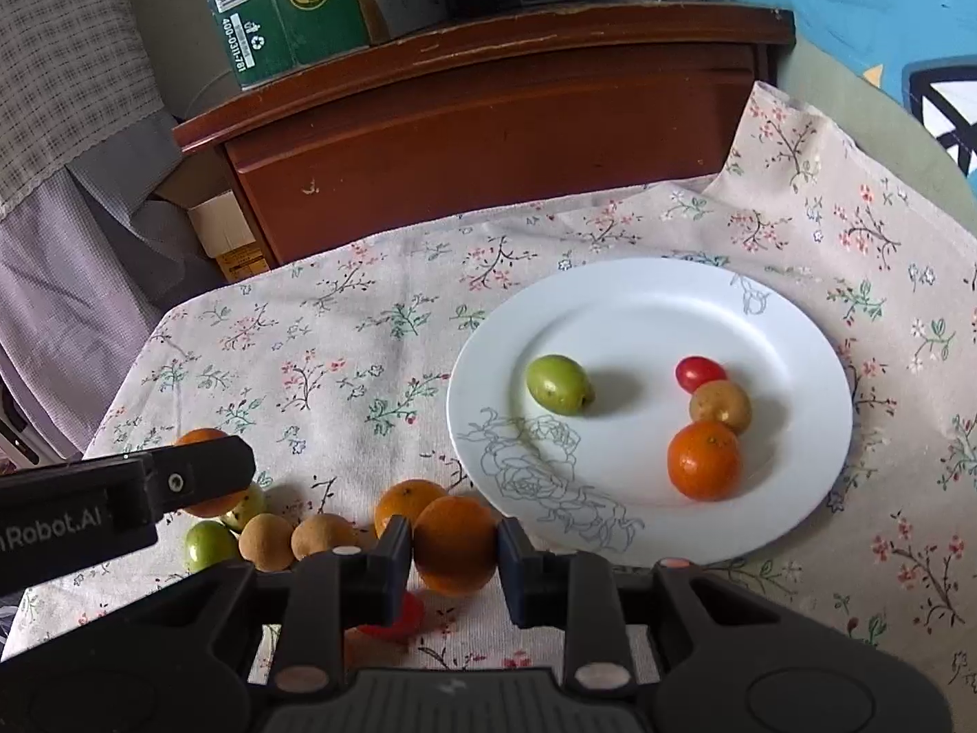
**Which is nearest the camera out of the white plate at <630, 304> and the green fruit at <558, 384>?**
The green fruit.

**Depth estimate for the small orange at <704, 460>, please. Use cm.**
17.9 cm.

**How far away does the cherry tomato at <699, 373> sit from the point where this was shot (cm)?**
22.0 cm.

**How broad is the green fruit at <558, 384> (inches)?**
1.0 in.

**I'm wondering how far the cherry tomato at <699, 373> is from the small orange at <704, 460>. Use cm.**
5.8 cm.

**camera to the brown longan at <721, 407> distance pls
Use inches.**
7.7 in.

